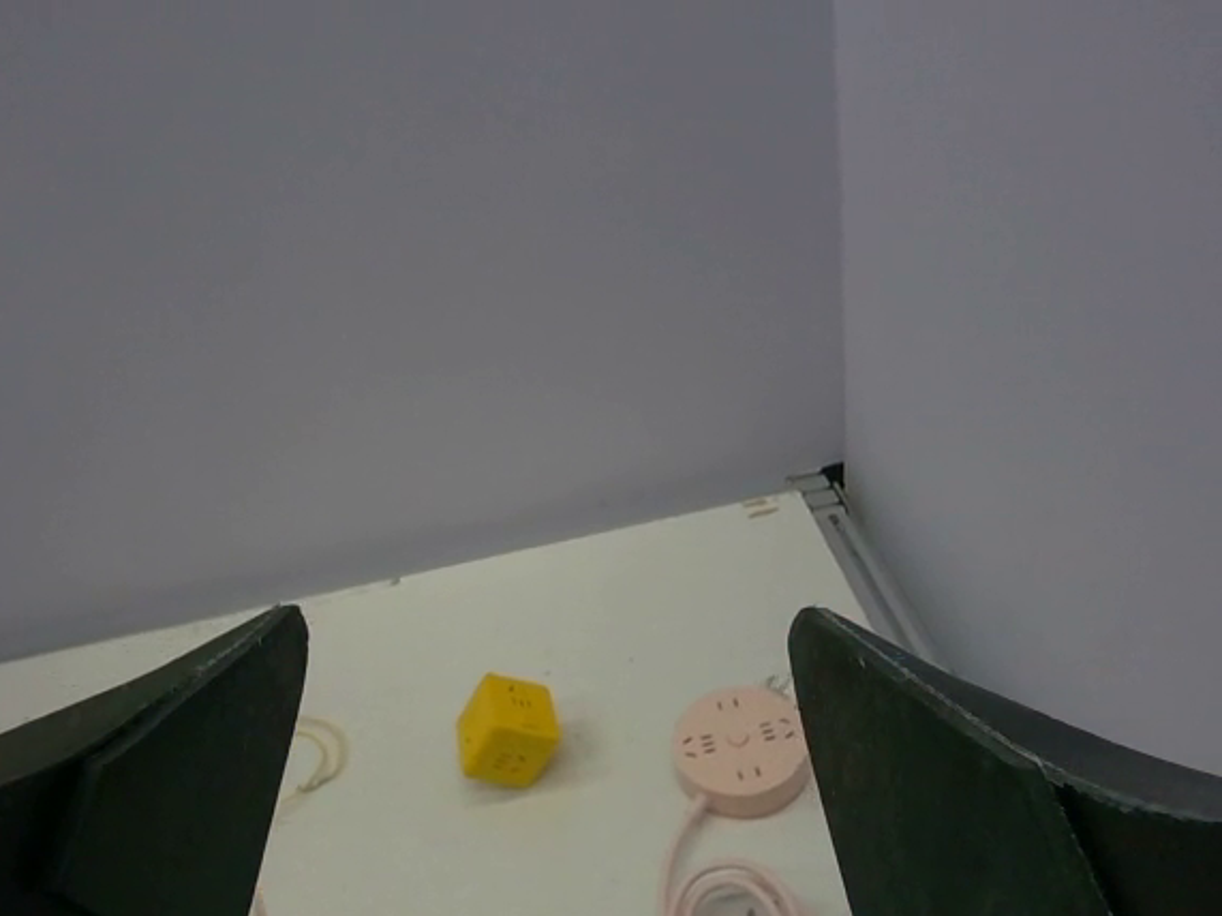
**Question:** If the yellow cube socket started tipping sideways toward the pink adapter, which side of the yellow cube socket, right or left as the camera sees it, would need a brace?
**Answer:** right

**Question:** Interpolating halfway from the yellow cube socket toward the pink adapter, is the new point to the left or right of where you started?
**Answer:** right

